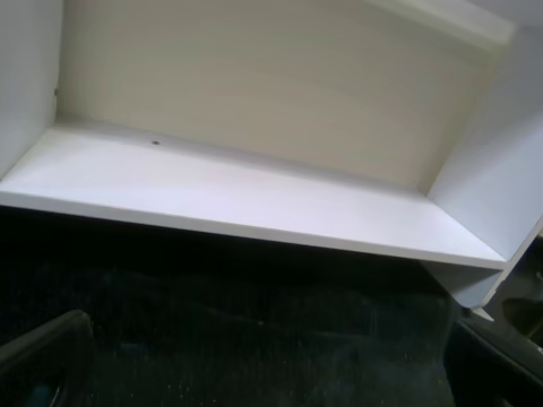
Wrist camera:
### Going by depth from the camera, is the point at (x=307, y=122) the nearer one relative to the point at (x=46, y=293)? (Y/N)
N.

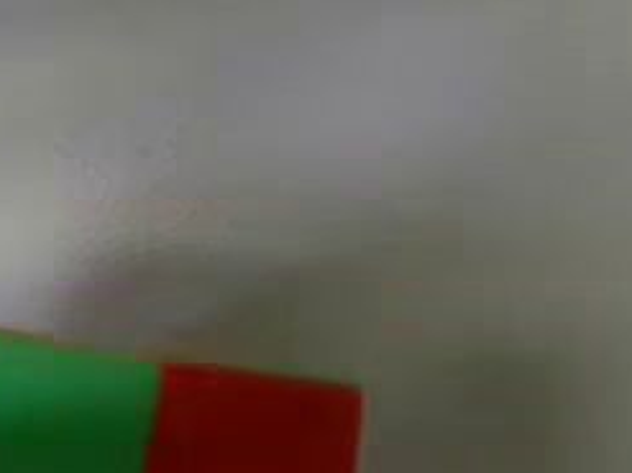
### Going by depth from the camera, is the point at (x=354, y=14) the nearer one relative to the point at (x=402, y=428)? (Y/N)
N.

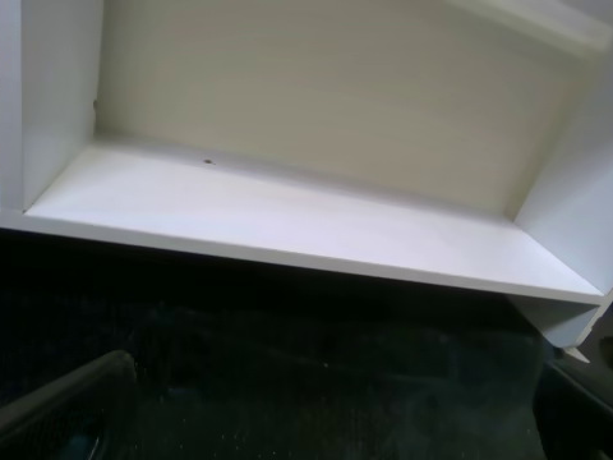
### Going by depth from the camera, is the point at (x=127, y=316) the nearer one relative to the point at (x=118, y=392)? (Y/N)
N.

